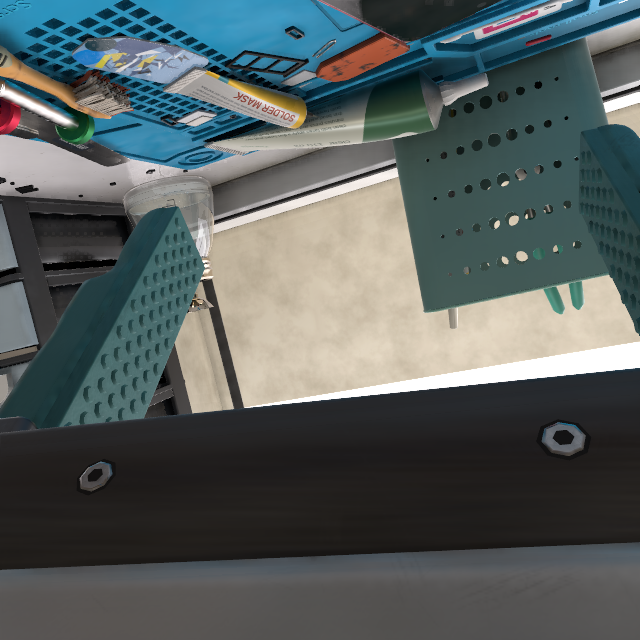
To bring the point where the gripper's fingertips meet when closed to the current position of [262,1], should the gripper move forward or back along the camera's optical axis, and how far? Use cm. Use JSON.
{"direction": "forward", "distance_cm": 7.3}

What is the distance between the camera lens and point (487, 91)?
37.3cm

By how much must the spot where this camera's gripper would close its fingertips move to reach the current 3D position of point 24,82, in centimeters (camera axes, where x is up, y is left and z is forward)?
(5.9, 12.1, 7.2)

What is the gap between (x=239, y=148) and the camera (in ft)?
1.267

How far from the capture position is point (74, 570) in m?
0.060

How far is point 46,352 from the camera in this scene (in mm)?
115

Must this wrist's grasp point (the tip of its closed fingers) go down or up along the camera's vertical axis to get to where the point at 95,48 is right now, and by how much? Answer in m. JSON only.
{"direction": "up", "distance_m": 0.073}

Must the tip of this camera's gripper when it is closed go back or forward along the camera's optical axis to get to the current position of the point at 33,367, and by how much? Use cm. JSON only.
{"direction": "back", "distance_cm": 3.8}

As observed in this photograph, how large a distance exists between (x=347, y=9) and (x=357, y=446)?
0.685ft

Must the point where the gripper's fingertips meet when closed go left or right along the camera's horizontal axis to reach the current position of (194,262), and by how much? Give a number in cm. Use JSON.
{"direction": "left", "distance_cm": 4.6}

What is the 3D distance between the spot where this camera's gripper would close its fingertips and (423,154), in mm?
259

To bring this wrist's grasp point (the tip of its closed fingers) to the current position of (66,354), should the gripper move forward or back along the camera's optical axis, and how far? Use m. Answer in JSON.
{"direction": "back", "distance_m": 0.038}

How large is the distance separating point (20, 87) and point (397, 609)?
25.0 cm

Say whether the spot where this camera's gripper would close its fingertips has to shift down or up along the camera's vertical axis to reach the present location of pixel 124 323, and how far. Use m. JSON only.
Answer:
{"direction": "down", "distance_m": 0.029}

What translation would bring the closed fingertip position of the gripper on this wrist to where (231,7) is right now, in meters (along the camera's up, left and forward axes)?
(0.086, 0.045, 0.072)

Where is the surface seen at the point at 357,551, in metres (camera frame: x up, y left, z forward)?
(-0.021, -0.003, 0.054)

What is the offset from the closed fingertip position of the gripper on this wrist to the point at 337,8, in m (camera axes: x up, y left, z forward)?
(0.087, 0.006, 0.074)

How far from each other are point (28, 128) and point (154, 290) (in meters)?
0.192

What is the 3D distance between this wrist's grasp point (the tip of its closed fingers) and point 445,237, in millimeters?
251

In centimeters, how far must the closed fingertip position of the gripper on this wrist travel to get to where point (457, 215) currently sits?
25.1
